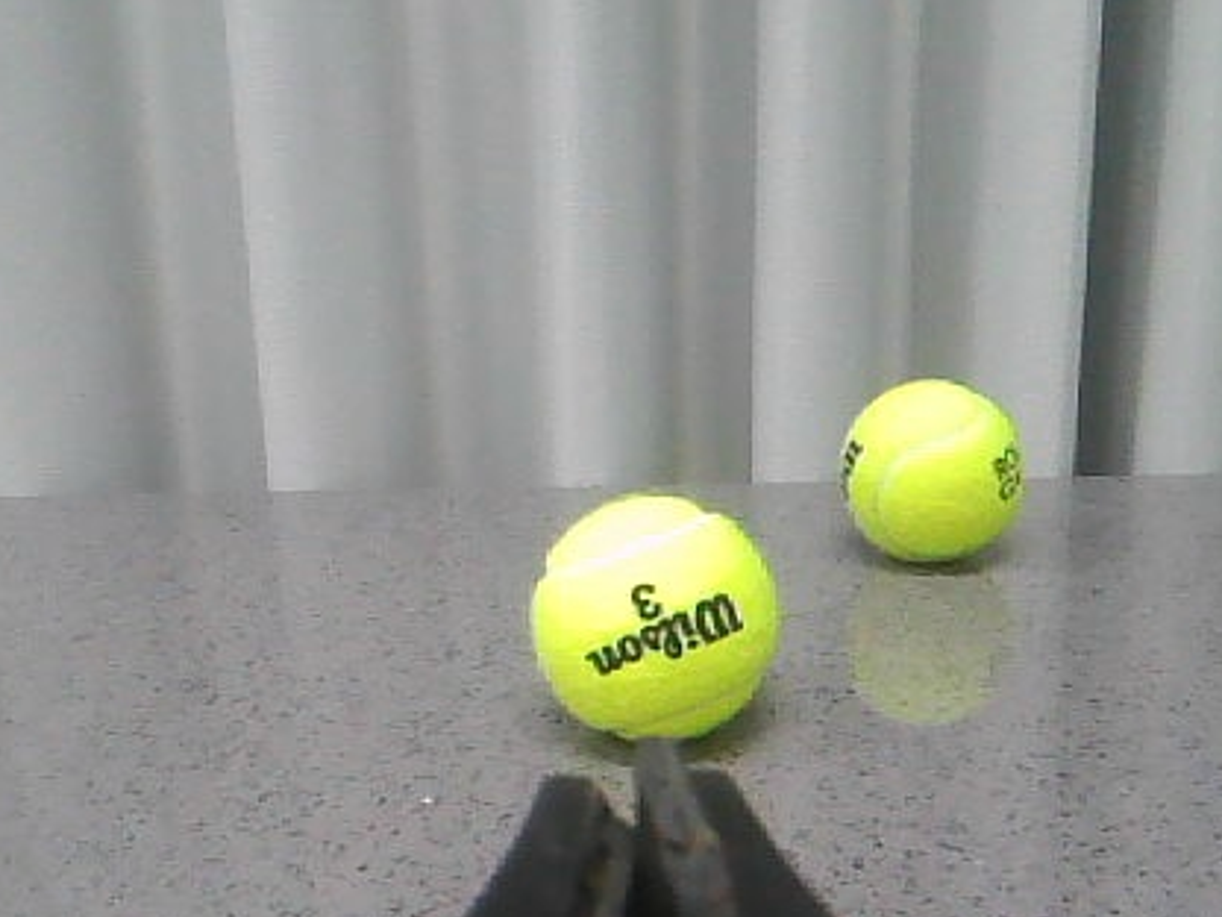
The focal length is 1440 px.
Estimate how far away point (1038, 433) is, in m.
0.67
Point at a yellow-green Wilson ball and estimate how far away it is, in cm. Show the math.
Pixel: (653, 615)
Edges: (533, 617), (782, 617)
Span in the image = 782 − 533 = 249 px
Physical span ≈ 6.8 cm
Distance from the camera = focal length × physical span ÷ span in the image = 1440 × 6.8 ÷ 249 = 39.3 cm
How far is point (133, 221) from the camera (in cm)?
67.6
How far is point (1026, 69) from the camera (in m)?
0.62
